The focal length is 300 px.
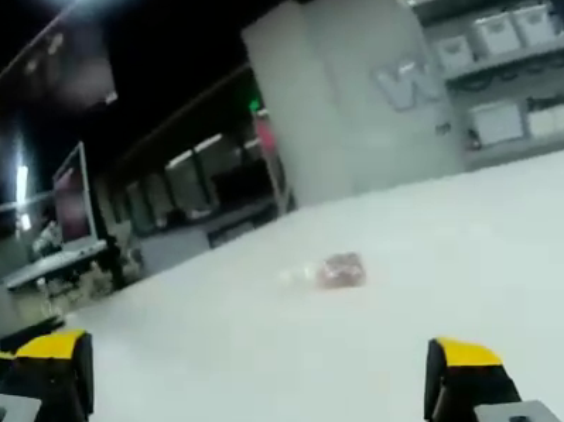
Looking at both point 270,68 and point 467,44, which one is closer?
point 467,44

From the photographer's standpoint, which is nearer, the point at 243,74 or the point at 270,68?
the point at 270,68

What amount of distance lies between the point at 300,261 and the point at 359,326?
28.7cm

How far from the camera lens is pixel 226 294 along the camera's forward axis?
486mm

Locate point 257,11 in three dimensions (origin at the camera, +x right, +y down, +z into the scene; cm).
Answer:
(-23.8, -243.4, 306.7)

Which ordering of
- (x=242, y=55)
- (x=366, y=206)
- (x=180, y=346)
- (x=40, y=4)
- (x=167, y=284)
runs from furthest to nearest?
1. (x=242, y=55)
2. (x=40, y=4)
3. (x=366, y=206)
4. (x=167, y=284)
5. (x=180, y=346)

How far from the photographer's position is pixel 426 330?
0.737 ft

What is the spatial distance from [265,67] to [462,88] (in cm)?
221.9

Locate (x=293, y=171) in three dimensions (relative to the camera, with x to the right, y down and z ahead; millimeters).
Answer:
(131, -443, 3354)

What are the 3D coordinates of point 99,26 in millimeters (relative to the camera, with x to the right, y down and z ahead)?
(-425, -446, 514)

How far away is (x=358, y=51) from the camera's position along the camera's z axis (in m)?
2.882

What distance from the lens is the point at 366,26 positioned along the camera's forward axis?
275.2 centimetres

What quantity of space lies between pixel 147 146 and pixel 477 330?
532.1cm

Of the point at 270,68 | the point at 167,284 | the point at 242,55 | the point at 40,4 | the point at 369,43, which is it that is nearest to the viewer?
the point at 167,284

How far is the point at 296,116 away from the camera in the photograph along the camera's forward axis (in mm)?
3188

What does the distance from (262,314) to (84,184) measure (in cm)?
52.2

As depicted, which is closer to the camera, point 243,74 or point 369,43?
point 369,43

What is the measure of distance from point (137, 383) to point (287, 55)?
11.190ft

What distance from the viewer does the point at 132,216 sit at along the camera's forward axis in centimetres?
482.5

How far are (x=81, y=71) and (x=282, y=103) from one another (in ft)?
9.422

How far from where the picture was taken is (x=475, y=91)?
2.371 meters

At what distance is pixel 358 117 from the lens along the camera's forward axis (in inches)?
120.36

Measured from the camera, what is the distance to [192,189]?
4522 mm
